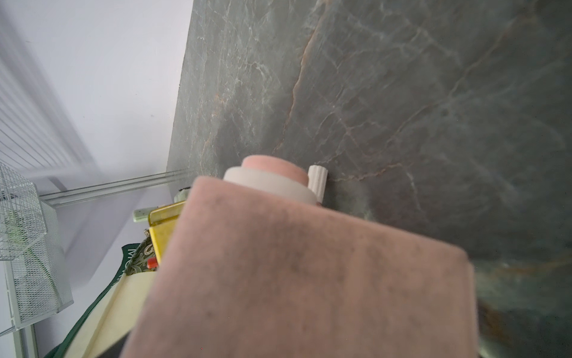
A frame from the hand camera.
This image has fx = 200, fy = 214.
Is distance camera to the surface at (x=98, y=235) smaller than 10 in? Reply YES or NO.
NO
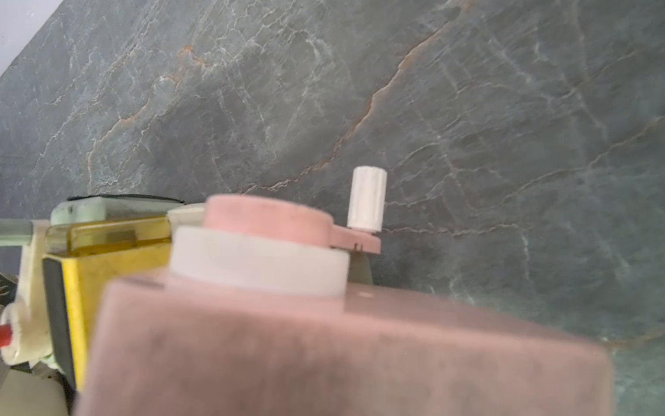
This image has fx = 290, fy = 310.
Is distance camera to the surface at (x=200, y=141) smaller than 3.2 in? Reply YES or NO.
NO
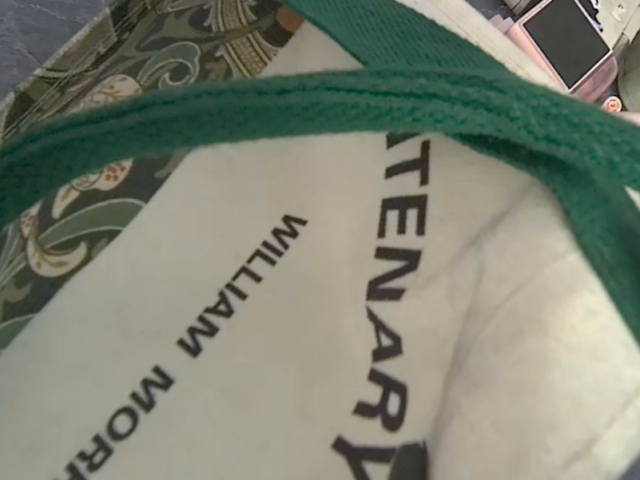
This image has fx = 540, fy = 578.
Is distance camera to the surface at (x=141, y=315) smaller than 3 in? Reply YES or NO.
NO
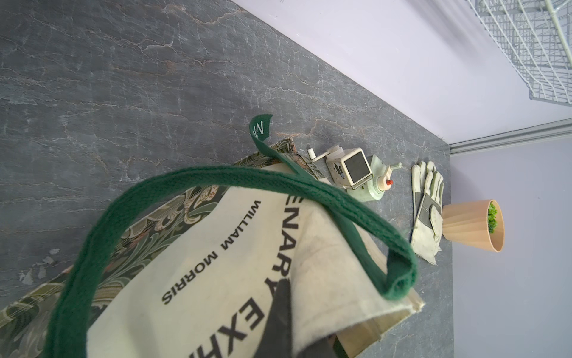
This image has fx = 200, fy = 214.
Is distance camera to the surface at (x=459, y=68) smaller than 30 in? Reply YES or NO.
YES
